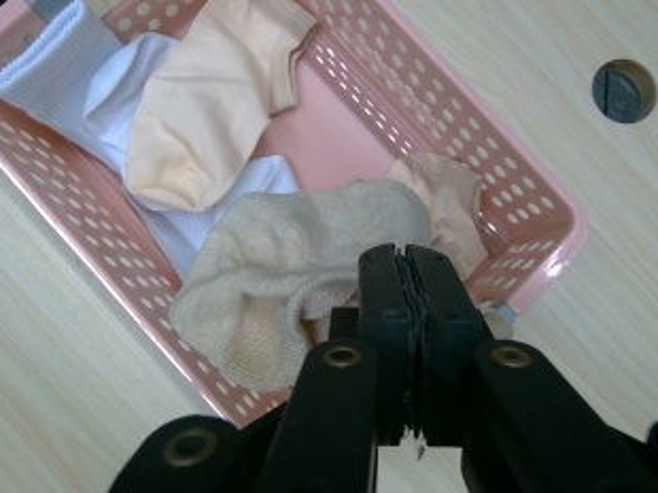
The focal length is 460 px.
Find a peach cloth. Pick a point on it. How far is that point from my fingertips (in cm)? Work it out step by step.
Where the fingertips would meet: pixel (396, 281), depth ~ 11.2 cm
Peach cloth: pixel (221, 86), depth ~ 29.2 cm
Forward = object depth - fingertip depth = 29.2 - 11.2 = 18.0 cm
Right of the fingertips ~ -9.7 cm
Down from the fingertips ~ -11.3 cm
Total distance = sqrt(forward**2 + right**2 + down**2) = sqrt(18.0**2 + (-9.7)**2 + (-11.3)**2) = 23.4 cm
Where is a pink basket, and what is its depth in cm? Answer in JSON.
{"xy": [387, 105], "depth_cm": 32.1}
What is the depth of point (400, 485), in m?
0.31
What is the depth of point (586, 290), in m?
0.33
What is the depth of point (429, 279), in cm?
9.4
